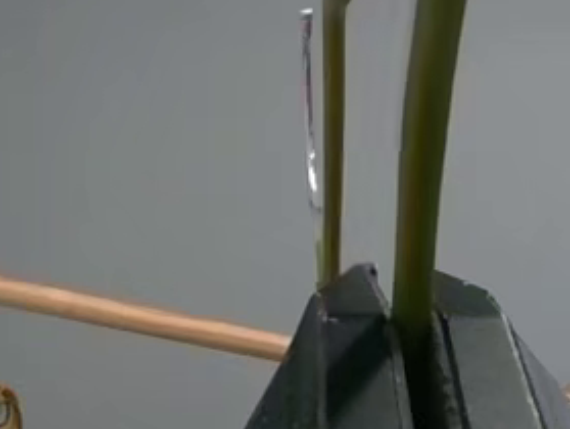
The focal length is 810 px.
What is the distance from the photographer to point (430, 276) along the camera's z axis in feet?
0.258

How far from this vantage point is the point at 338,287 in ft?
0.275

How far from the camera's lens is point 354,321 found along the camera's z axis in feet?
0.256

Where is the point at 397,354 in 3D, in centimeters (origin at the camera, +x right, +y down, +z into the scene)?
(1.0, 1.3, 7.4)

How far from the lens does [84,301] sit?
73.6 cm

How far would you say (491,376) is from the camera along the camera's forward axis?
0.233ft

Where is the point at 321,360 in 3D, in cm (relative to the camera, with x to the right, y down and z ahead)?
(0.3, 1.3, 7.3)

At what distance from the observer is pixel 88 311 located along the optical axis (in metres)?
0.736

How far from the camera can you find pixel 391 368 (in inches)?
2.86

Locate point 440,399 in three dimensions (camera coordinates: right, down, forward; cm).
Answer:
(1.4, 1.6, 7.0)

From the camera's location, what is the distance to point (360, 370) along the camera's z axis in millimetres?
72

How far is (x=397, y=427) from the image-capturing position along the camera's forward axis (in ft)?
0.218
